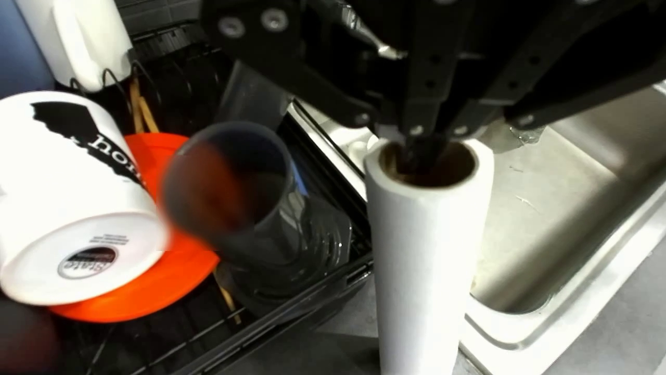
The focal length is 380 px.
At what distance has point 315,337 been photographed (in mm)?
369

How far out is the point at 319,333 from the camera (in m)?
0.37

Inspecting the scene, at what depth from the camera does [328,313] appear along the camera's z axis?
37.9 centimetres

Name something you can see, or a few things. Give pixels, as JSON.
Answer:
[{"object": "orange plate", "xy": [156, 291]}, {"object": "roll", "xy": [429, 260]}]
